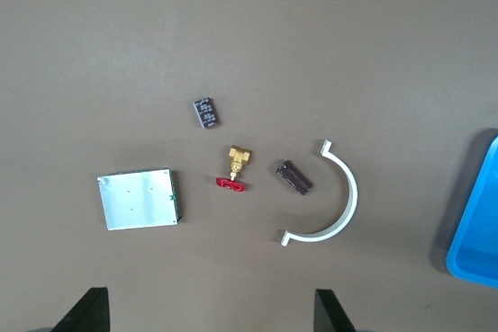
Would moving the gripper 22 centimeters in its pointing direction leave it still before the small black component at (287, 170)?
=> yep
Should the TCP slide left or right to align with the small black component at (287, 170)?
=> right
